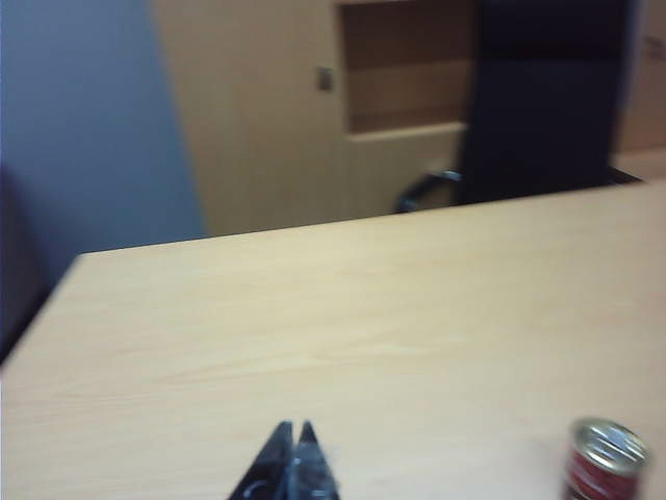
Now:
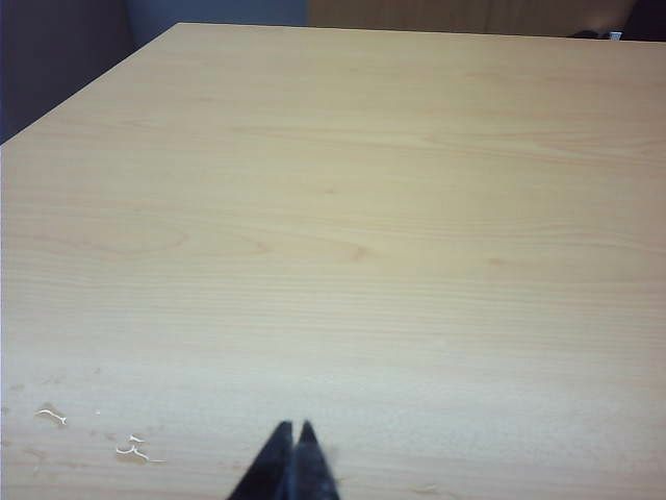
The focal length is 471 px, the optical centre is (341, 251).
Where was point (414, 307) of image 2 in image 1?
out of view
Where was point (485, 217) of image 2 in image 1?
[364, 430]
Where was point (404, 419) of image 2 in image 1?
out of view
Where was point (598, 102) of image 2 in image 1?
[435, 284]
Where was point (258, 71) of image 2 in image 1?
[166, 304]
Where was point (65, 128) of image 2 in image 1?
[2, 415]
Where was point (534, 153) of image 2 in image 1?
[393, 352]
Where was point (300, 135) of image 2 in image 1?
[211, 375]
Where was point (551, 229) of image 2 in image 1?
[410, 431]
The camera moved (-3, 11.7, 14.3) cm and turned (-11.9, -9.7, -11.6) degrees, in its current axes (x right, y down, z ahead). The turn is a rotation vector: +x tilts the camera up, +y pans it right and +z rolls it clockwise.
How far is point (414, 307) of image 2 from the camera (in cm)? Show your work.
Same point in image 1: out of view, so can't triangulate
Depth by eye ≈ 28.5 cm
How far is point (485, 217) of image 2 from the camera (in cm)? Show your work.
Same point in image 1: (364, 430)
Lens distortion: small
Corrected for the turn = (364, 430) rotated by (11.9, 9.7, 11.6) degrees = (416, 336)
Disparity in y = 336 − 217 = 119 px
Pixels from centre = 336 − 251 = 85 px
Depth = (focal length × move down − pixels from centre × move ahead) / disparity = (471 × 11.7 − 85 × 14.3) / 119 = (5510.7 − 1215.5) / 119 = 4295.2 / 119 = 36.1 cm
